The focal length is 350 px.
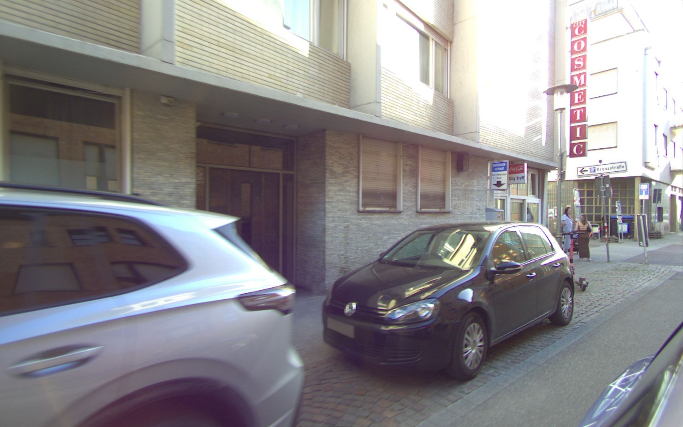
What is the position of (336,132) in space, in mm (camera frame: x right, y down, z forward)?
(-14, -1438, 6881)

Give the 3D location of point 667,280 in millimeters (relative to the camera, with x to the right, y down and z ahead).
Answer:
(7395, 1535, 7887)

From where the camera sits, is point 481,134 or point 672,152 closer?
point 481,134

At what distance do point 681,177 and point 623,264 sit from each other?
79.0 ft

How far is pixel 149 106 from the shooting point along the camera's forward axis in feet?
15.6

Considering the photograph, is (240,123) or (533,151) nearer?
(240,123)

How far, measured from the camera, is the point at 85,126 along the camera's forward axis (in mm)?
4634

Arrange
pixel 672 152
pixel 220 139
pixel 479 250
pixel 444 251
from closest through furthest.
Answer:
1. pixel 479 250
2. pixel 444 251
3. pixel 220 139
4. pixel 672 152

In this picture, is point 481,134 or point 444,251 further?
point 481,134

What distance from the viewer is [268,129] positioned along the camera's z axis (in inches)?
270

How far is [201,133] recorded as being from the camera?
8.44m

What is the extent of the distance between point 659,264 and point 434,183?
7559 millimetres

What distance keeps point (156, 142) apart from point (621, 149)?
25.0 m

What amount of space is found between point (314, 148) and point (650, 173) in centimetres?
2320

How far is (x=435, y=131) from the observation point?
7603 mm

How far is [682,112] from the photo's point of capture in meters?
25.1

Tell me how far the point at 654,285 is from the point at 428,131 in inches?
224

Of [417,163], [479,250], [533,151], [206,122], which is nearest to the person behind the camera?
[479,250]

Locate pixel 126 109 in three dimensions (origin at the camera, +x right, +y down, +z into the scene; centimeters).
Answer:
(-273, -125, 458)

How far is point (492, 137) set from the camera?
32.6ft

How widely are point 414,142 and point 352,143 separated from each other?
1.84 metres

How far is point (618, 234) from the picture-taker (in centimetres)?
1901

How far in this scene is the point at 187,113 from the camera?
5.10m
